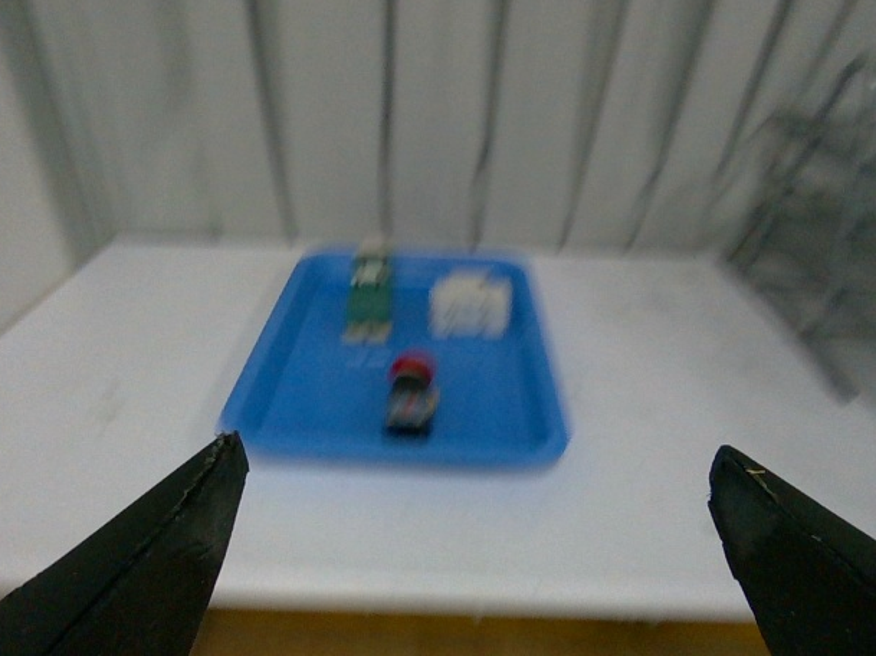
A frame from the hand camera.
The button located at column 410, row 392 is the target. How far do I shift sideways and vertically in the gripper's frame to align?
left by 1.2cm, then down by 20.8cm
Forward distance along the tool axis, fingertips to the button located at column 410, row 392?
28.9cm
